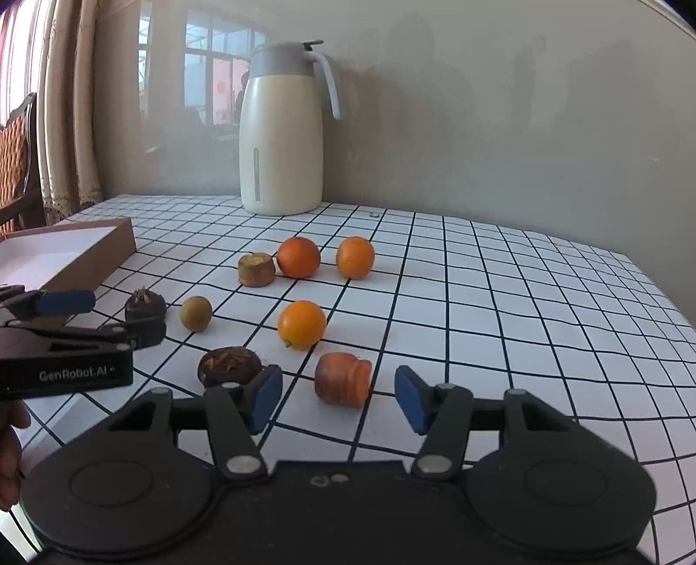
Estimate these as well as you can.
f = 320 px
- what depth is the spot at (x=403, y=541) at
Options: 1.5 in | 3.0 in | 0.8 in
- 1.5 in
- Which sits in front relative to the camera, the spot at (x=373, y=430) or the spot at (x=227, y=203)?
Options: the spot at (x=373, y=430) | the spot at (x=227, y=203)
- the spot at (x=373, y=430)
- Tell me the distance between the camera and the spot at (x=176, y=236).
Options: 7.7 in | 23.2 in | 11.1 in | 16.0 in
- 16.0 in
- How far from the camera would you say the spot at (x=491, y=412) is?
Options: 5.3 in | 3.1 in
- 3.1 in
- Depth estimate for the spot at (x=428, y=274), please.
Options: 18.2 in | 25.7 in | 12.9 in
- 12.9 in
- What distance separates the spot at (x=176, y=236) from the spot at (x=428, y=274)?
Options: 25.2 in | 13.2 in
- 13.2 in
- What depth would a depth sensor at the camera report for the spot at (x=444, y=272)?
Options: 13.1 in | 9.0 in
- 13.1 in
